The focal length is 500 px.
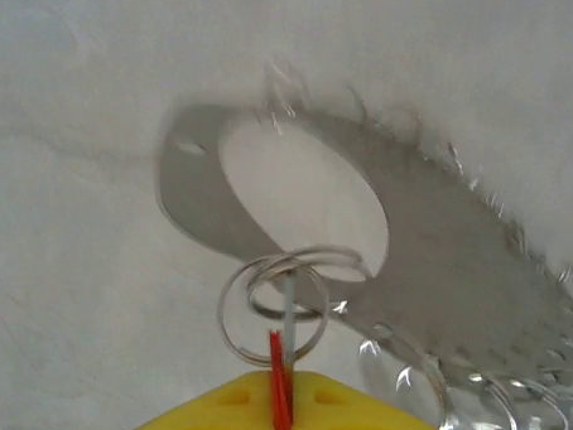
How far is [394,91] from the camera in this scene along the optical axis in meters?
0.24

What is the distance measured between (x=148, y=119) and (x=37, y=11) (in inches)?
4.85

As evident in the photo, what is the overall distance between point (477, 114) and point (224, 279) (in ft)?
0.49

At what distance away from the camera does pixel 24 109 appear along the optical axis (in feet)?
1.07

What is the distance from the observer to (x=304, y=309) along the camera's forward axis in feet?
0.81

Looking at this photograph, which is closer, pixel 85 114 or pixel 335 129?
pixel 335 129

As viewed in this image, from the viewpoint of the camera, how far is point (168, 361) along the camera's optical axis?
278mm

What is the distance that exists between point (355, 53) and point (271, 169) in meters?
0.07

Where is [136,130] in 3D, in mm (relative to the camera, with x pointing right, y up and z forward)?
(-89, 50, 292)

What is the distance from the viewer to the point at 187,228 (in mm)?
276

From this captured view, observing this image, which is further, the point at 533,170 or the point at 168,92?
the point at 168,92

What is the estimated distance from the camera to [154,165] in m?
0.29

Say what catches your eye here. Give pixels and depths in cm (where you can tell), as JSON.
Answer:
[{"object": "key", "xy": [279, 367], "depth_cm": 8.3}, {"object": "keyring", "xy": [460, 276]}]

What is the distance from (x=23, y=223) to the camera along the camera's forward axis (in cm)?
32.4

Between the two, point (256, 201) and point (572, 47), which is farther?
point (256, 201)

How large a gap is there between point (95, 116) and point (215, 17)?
0.10 meters

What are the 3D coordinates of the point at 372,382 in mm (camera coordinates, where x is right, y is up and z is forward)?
(41, -79, 235)

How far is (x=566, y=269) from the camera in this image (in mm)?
207
